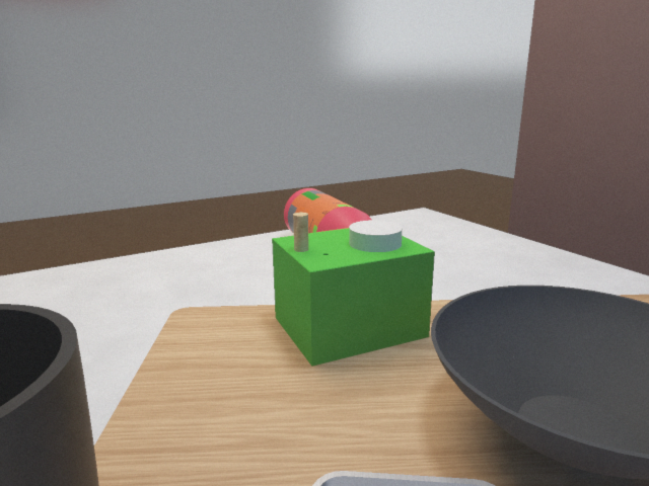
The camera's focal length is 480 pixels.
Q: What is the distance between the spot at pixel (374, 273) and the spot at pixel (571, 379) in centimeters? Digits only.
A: 14.1
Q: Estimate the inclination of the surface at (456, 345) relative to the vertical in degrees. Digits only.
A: 41
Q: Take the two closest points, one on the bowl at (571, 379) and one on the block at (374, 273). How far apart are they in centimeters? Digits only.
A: 4.1
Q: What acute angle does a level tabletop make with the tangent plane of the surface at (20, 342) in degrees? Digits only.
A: 89
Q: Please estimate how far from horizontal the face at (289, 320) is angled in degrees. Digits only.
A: 90
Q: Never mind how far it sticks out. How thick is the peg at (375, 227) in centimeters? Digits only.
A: 4.0
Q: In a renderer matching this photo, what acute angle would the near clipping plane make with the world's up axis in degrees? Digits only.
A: 18
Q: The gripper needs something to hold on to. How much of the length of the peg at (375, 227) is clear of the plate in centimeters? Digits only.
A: 1.3
